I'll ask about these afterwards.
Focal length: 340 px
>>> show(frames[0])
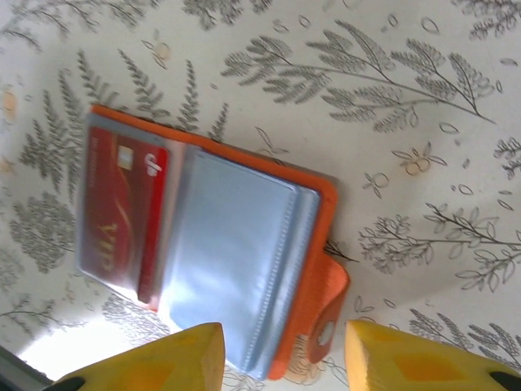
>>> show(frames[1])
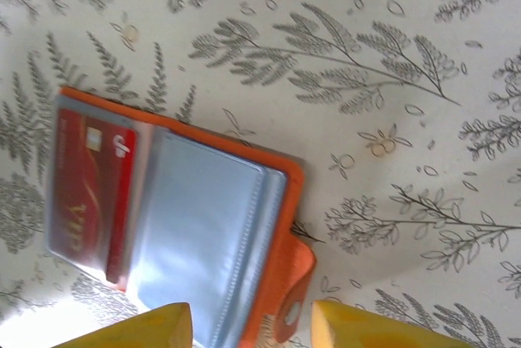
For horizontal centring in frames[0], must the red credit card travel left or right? Right.
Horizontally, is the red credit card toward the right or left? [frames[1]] Left.
